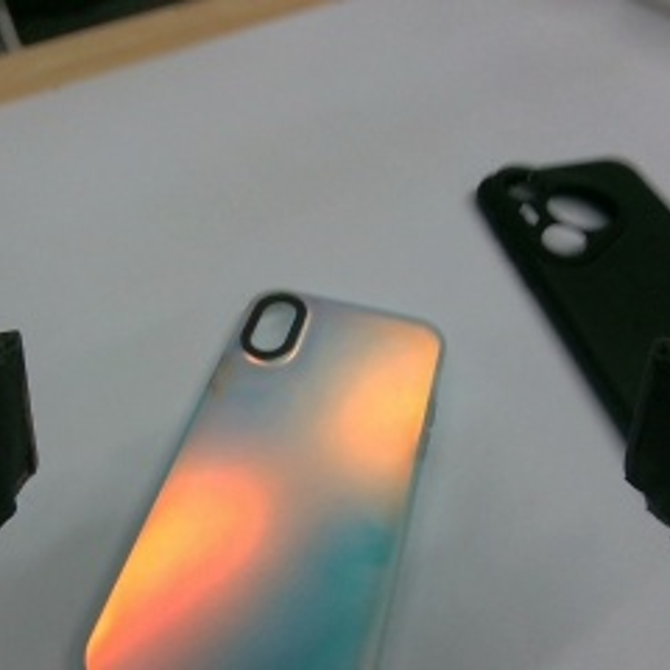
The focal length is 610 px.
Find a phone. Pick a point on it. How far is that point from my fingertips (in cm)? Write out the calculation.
Where the fingertips would meet: pixel (329, 371), depth ≈ 11.2 cm
Phone: pixel (258, 570), depth ≈ 17.2 cm
Forward = object depth - fingertip depth = 17.2 - 11.2 = 6.0 cm
Right of the fingertips ≈ -1.4 cm
Down from the fingertips ≈ 6.0 cm
Distance = √(forward² + right² + down²) = √(6.0² + (-1.4)² + 6.0²) = 8.6 cm
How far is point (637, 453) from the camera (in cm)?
8.3
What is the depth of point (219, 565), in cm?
17.2
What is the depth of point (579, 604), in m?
0.168
